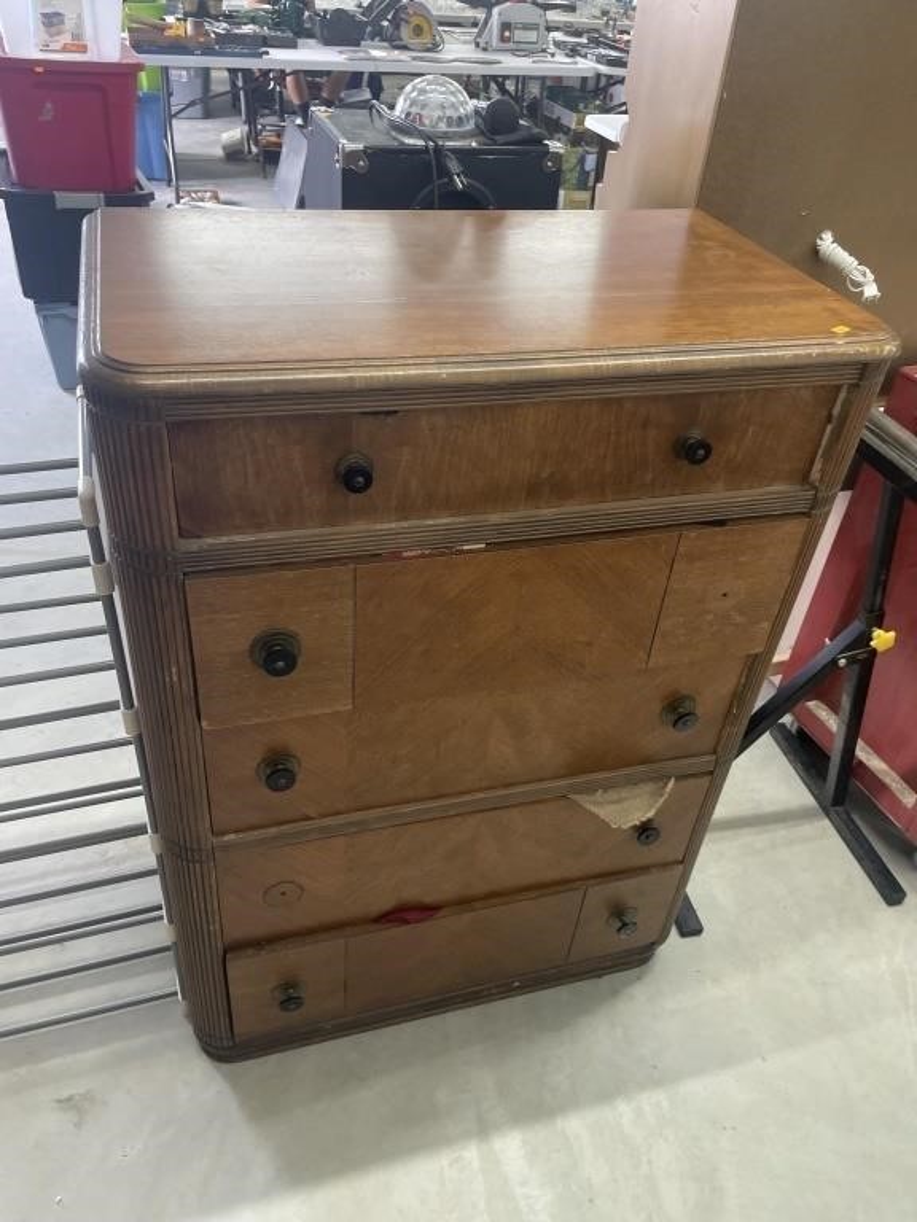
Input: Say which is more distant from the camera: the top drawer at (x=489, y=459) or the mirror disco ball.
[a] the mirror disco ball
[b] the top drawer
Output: a
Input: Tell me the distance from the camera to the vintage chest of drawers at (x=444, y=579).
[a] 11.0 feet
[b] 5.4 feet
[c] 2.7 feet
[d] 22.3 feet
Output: b
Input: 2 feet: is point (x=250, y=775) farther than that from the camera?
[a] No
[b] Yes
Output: b
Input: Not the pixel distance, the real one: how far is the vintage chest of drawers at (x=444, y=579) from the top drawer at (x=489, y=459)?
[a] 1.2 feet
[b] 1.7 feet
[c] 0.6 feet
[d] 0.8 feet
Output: c
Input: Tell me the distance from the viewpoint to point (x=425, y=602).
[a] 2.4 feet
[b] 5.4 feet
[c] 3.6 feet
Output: b
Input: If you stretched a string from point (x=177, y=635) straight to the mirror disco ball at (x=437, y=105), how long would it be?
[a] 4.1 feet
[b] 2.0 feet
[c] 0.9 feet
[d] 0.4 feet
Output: a
